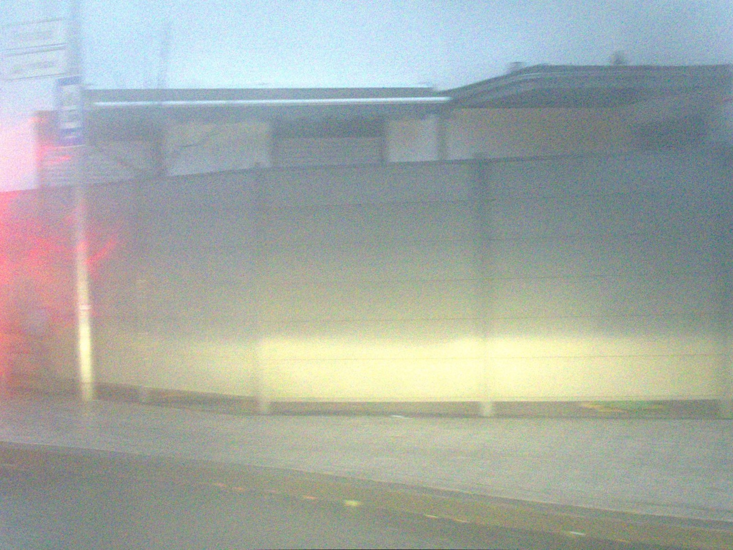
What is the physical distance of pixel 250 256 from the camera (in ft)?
41.5

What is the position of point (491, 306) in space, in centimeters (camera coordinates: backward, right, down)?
(-1202, 96, 24)

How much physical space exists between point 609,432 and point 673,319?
992mm

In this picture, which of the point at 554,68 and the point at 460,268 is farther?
the point at 554,68

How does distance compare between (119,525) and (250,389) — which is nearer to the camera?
(119,525)

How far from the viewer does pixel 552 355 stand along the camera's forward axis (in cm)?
1191

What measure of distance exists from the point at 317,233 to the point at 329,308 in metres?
0.59

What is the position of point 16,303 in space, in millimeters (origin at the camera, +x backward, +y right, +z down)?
(-16092, -3588, 291)

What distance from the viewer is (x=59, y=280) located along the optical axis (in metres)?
15.2

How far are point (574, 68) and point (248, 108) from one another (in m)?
4.24

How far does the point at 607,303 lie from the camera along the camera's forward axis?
11.8 meters

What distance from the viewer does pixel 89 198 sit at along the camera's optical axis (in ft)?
45.7

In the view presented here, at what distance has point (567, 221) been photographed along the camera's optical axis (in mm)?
11843

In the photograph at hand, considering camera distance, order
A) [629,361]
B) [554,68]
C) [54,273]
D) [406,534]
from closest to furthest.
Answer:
[406,534]
[629,361]
[54,273]
[554,68]

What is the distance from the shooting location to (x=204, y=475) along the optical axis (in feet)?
33.6

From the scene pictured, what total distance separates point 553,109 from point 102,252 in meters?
6.64

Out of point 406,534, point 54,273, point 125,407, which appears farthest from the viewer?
point 54,273

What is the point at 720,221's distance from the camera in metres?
11.5

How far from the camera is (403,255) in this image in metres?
12.2

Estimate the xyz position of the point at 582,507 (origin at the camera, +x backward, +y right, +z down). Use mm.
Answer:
(-8501, 1172, 1252)

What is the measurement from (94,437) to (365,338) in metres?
2.21

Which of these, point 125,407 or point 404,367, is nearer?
point 404,367

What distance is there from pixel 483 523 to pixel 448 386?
3527 mm
